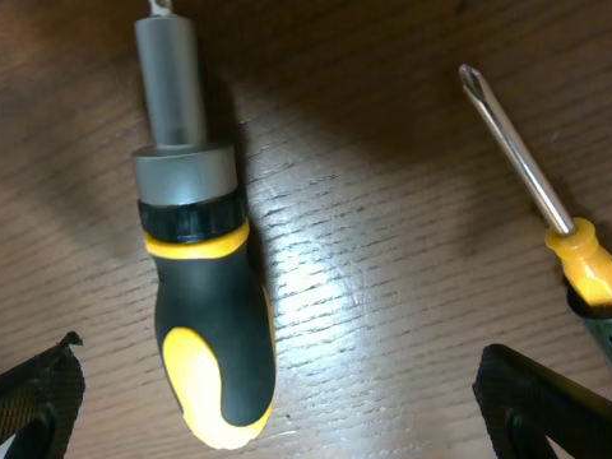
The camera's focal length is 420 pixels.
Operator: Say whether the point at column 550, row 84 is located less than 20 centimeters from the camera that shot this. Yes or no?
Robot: yes
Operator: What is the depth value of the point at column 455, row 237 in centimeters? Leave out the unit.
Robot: 11.5
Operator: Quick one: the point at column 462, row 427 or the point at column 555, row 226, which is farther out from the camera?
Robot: point at column 462, row 427
